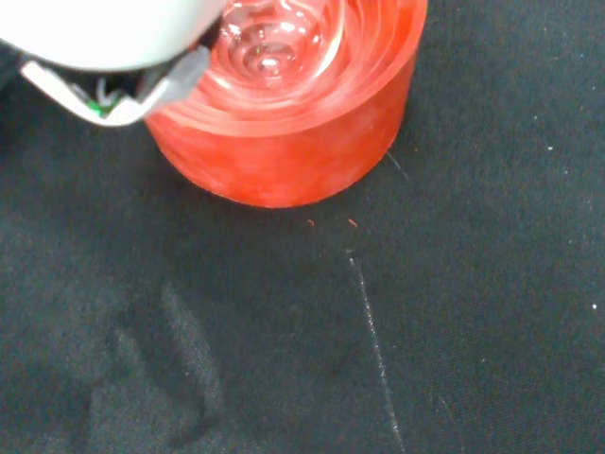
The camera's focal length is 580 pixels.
**Question:** Need depth of the stand located at column 285, row 132 from the camera.
[A] 7.8 cm [B] 15.1 cm
**Answer:** B

**Question:** For the flask located at column 275, row 43 and point column 559, row 17, whose distance to the camera is larger?
[A] the flask located at column 275, row 43 [B] point column 559, row 17
**Answer:** B

**Question:** Distance, the stand located at column 285, row 132 to the flask located at column 275, row 43?
[A] 0.9 cm [B] 1.9 cm [C] 7.6 cm [D] 3.8 cm
**Answer:** D

**Question:** Point column 507, row 225 and point column 244, row 288: distance?
[A] 8.7 cm [B] 18.4 cm [C] 12.7 cm [D] 26.7 cm
**Answer:** A

**Question:** If I'm looking through this camera, how far away is point column 243, row 272?
[A] 40.7 cm [B] 18.6 cm [C] 8.5 cm
**Answer:** B

**Question:** Tell me how far it is between point column 243, row 272 and point column 305, row 396.
[A] 14.8 cm [B] 8.0 cm [C] 4.3 cm
**Answer:** C

